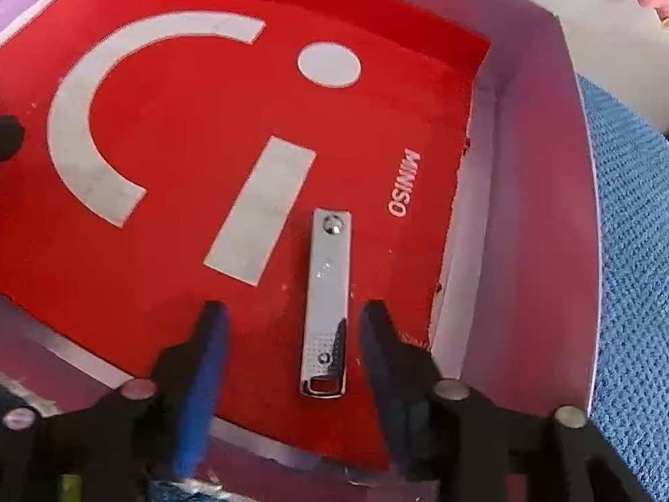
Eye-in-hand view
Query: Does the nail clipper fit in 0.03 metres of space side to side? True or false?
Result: True.
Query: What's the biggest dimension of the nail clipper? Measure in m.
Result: Approximately 0.064 metres.
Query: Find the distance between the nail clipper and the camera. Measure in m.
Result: Approximately 0.133 metres.
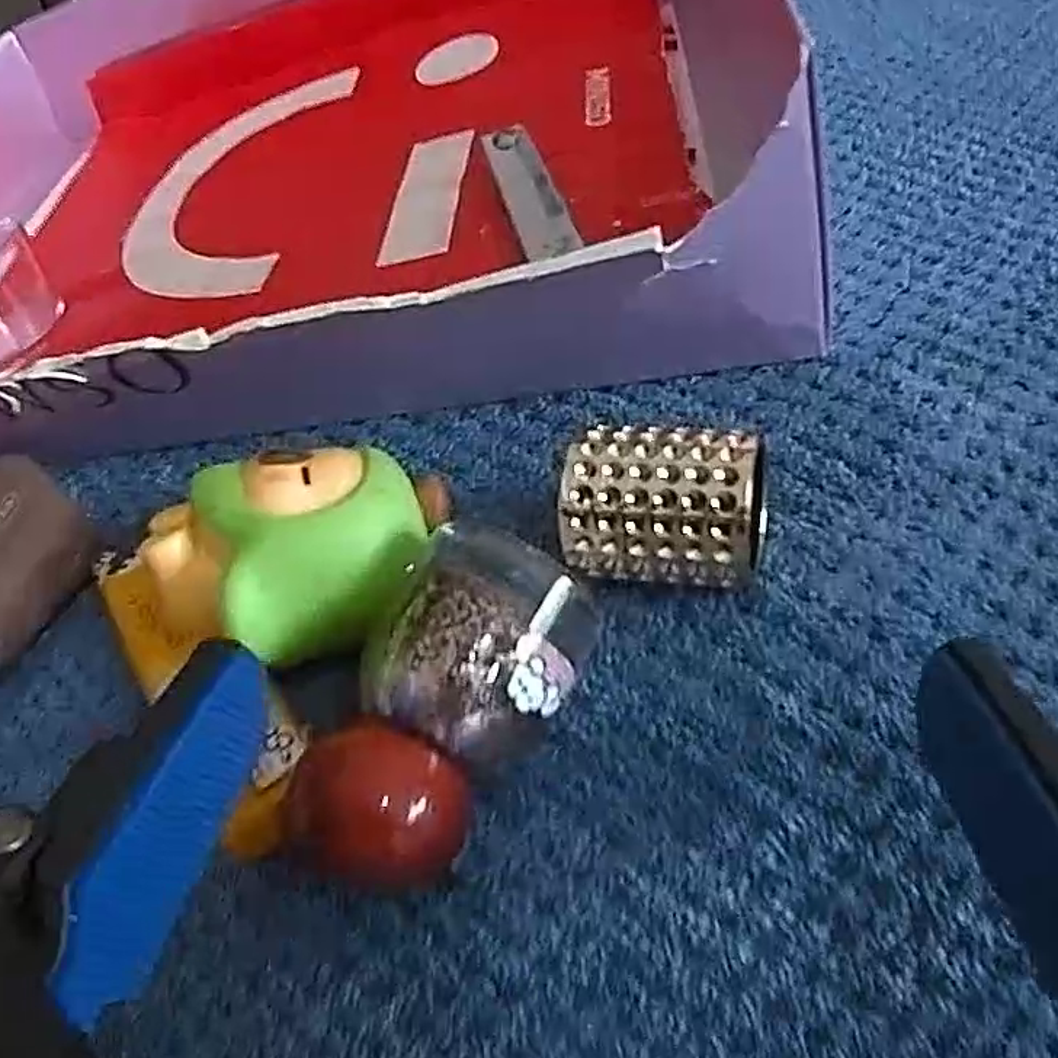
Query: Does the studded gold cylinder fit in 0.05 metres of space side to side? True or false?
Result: True.
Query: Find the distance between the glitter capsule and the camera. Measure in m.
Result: Approximately 0.117 metres.
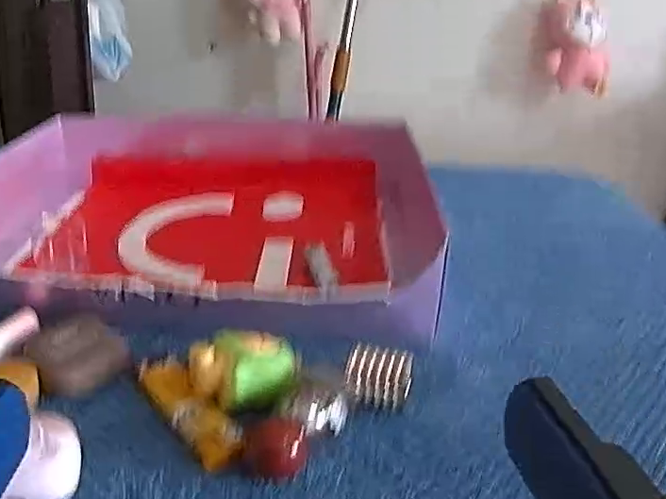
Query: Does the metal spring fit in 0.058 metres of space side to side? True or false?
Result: True.
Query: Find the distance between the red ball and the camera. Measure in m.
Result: Approximately 0.213 metres.
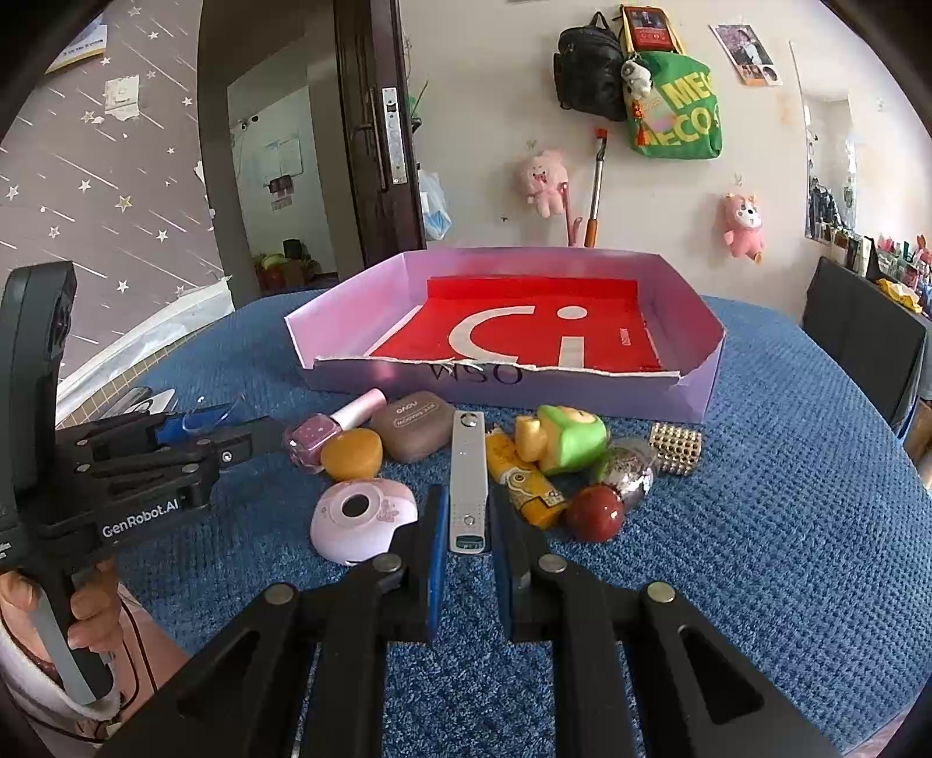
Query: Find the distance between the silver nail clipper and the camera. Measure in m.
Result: Approximately 0.121 metres.
